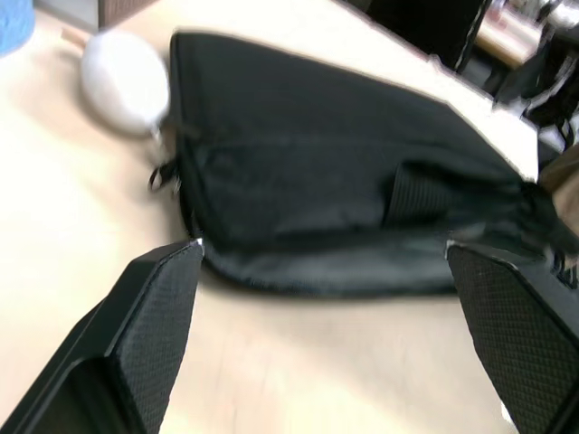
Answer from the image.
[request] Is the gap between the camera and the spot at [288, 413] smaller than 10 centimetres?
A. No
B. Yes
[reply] A
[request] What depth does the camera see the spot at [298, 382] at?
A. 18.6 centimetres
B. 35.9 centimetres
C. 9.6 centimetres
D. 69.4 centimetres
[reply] A
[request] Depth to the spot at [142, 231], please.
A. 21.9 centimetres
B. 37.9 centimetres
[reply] A
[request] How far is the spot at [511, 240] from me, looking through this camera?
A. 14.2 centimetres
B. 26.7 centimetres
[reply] B
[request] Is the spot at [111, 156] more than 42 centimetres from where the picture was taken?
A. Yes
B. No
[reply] B
